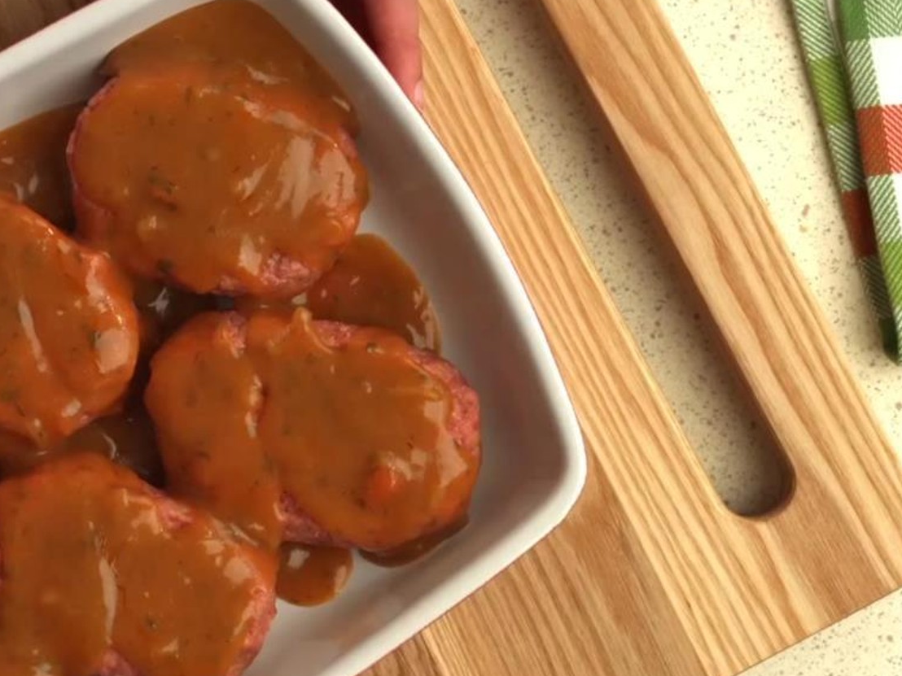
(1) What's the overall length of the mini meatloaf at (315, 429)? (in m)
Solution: 0.108 m
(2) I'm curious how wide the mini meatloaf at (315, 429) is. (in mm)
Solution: 70 mm
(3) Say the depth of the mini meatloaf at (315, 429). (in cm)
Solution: 61.0 cm
